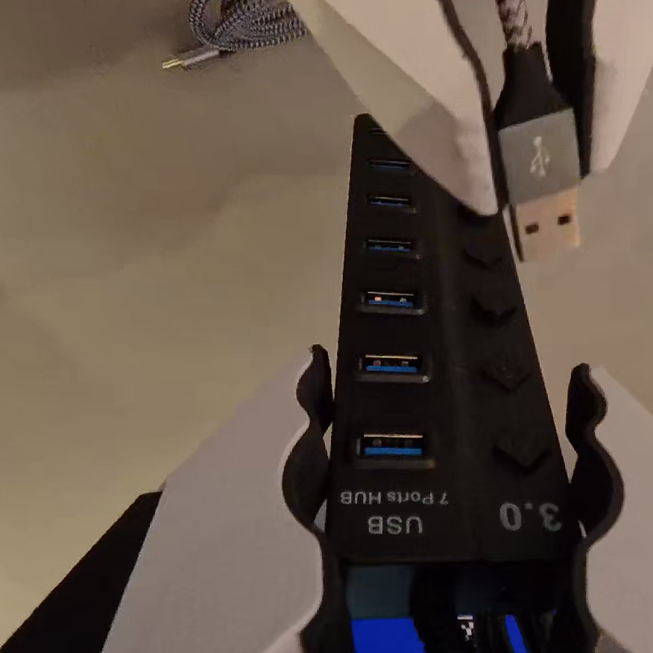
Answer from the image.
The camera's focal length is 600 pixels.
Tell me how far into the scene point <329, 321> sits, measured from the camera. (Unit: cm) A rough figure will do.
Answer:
30 cm
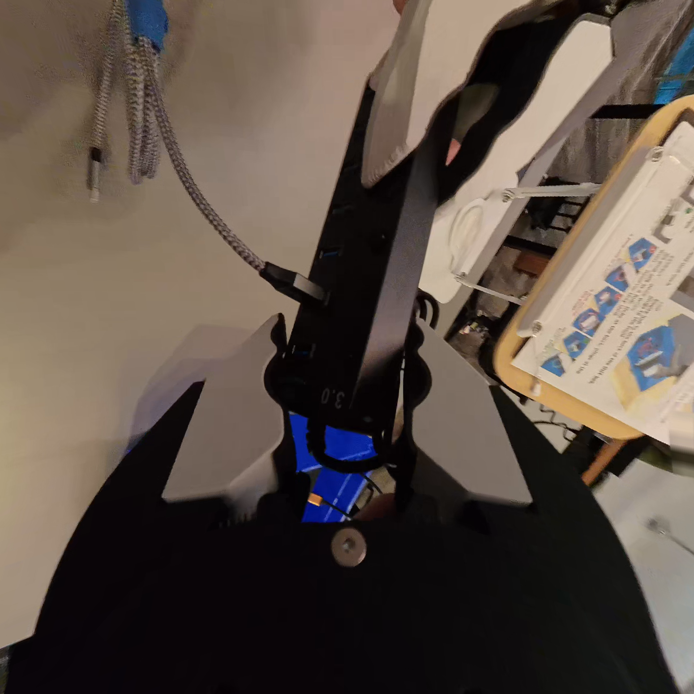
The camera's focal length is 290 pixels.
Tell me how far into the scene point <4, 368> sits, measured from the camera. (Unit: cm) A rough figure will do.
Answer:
20 cm
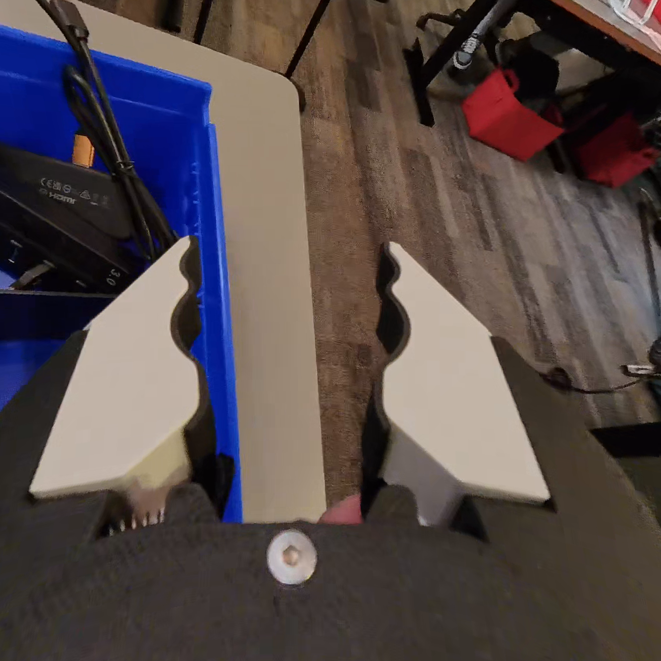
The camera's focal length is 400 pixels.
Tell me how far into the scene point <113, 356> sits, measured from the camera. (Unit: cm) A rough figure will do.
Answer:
8 cm
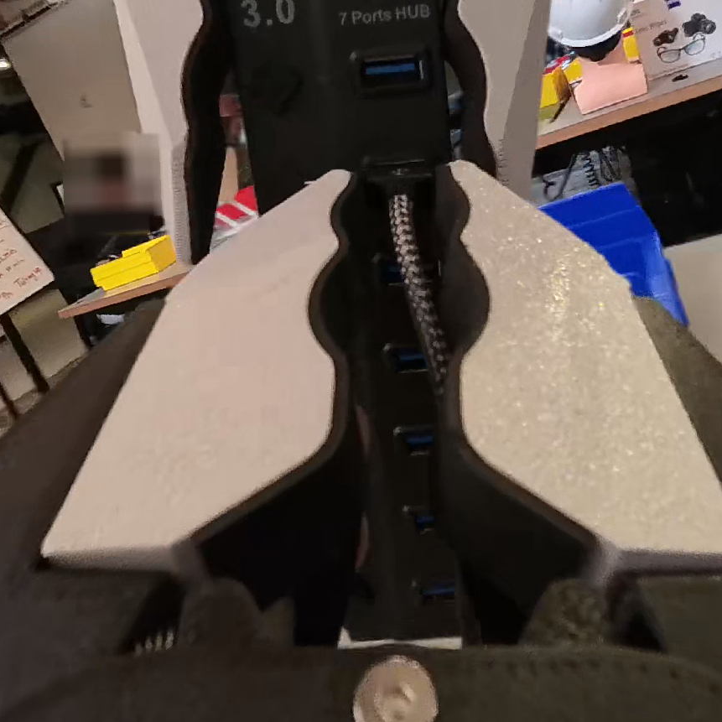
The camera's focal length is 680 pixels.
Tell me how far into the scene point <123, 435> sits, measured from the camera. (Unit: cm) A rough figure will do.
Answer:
8 cm
